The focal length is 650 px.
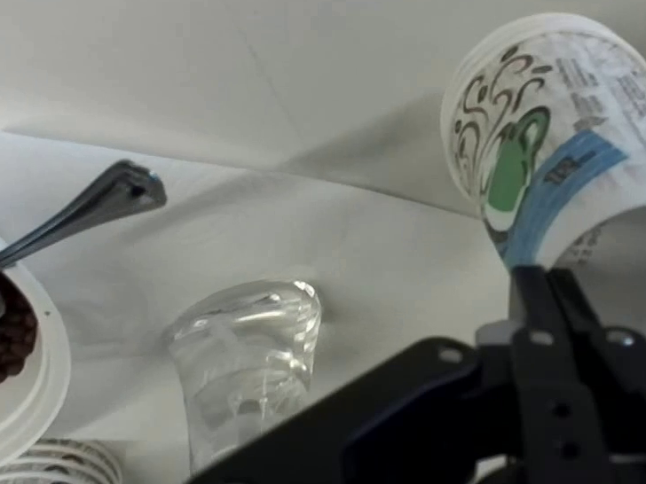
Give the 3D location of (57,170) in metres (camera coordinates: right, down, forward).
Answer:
(-0.116, -0.032, 0.311)

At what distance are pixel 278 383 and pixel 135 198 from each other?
13.3 centimetres

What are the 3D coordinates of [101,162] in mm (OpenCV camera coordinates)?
(-98, -36, 313)

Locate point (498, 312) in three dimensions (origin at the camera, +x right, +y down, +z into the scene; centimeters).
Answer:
(11.3, 4.6, 40.8)

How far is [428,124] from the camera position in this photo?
13.03 inches

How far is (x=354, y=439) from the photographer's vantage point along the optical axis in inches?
3.84

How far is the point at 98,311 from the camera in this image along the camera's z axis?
36.1 cm

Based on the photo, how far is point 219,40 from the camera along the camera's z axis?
29.7cm

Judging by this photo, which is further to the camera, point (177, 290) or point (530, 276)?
point (177, 290)

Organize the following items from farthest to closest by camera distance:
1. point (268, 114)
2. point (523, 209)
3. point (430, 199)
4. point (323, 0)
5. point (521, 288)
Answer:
point (430, 199) > point (268, 114) > point (323, 0) > point (523, 209) > point (521, 288)

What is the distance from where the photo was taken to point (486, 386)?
0.118m

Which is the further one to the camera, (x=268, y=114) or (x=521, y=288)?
(x=268, y=114)

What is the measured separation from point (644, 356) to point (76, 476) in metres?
0.353

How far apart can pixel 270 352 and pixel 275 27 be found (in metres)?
0.155

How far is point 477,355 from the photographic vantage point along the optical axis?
0.116 m

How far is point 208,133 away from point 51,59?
0.070 m

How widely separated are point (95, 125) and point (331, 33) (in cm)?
11.4

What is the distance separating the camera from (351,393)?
10.9 centimetres

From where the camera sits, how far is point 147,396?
397mm

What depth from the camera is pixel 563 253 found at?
0.160 meters

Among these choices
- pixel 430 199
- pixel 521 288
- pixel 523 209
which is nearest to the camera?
pixel 521 288

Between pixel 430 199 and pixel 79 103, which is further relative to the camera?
pixel 430 199
